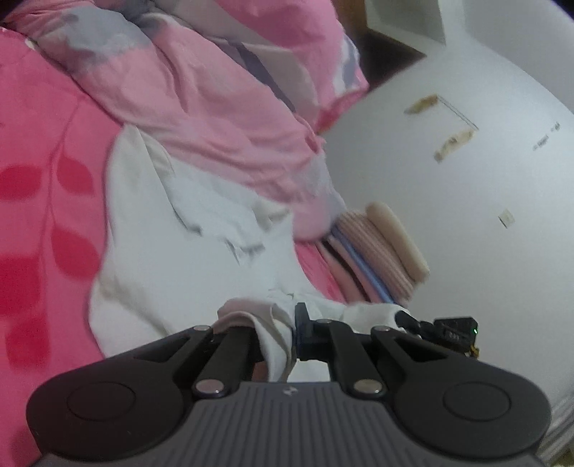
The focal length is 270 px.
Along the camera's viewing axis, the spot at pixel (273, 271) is 40.6 cm out.
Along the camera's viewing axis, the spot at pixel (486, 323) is 115.6 cm out.
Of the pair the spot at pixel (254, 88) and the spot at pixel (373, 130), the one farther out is the spot at pixel (373, 130).
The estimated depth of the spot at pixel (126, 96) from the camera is 27.1 cm.
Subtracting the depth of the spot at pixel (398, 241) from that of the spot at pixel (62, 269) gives -50.1 cm.
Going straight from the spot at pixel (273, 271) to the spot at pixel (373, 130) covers 176.5 cm.
